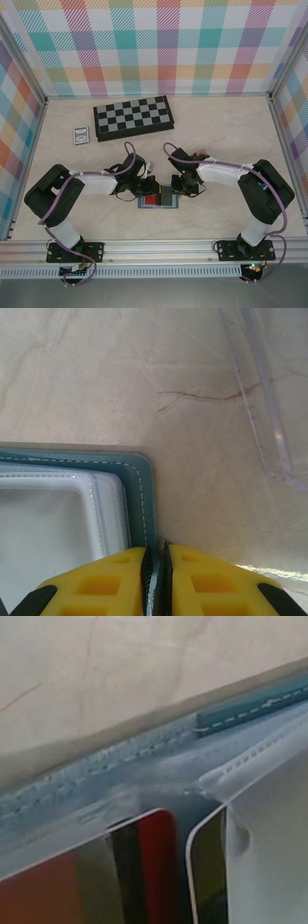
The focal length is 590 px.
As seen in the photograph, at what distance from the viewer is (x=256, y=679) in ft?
0.351

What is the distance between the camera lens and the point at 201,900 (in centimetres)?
9.8

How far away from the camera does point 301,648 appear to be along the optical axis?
11.3 cm

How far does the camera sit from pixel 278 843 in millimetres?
112

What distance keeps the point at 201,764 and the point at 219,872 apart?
20mm

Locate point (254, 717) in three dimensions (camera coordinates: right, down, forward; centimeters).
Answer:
(1.8, -0.9, 10.6)

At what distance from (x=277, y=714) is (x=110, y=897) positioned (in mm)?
45

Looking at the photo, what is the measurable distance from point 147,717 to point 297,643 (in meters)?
0.038

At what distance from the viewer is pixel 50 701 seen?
0.082 m

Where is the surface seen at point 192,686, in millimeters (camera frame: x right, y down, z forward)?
(6, -14, 97)

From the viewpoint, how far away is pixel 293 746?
0.350 feet

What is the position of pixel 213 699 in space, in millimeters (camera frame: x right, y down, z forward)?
(10, -12, 101)

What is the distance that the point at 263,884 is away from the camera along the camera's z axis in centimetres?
11.2

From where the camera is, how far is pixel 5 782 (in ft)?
0.263

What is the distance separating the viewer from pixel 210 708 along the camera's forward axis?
100 millimetres
